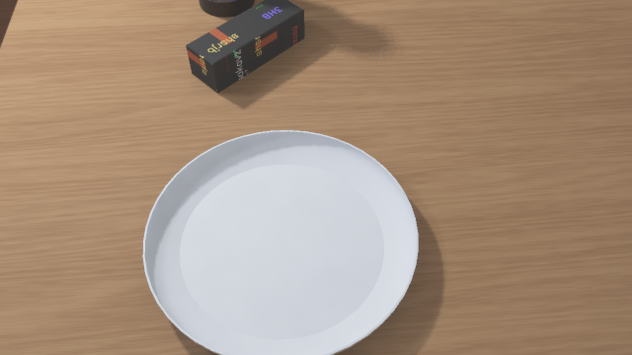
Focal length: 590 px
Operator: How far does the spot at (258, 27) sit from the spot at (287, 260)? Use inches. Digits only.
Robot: 7.6
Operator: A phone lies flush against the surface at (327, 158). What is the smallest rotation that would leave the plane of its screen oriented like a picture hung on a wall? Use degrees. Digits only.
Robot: 66
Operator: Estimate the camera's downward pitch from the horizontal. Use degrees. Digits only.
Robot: 52
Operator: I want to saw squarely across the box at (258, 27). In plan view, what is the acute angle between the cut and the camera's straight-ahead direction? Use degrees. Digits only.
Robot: 45
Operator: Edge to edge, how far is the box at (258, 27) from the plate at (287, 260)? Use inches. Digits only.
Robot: 2.5
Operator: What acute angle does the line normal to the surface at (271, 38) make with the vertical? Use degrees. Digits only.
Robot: 90
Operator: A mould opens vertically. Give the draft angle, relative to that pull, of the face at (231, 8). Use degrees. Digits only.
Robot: 0
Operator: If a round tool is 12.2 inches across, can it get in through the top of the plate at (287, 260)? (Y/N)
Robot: N
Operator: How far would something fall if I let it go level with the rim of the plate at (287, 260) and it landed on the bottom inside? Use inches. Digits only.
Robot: 0.5
